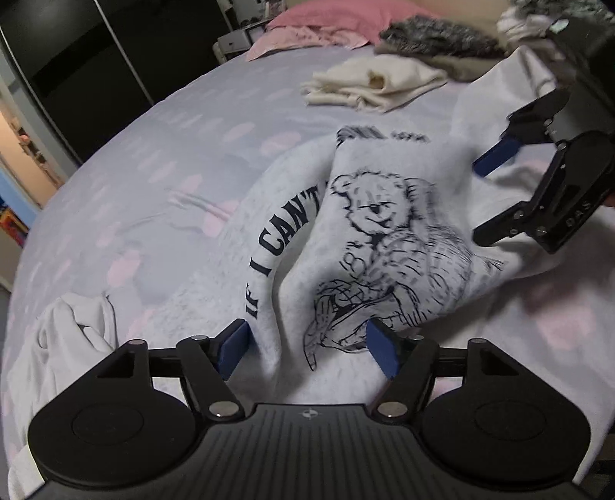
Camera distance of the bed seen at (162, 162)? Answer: About 21.8 inches
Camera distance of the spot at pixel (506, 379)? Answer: About 2.4 inches
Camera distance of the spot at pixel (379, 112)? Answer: About 16.7 inches
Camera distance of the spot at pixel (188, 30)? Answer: About 55.5 inches
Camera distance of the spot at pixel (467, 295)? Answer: About 6.1 inches
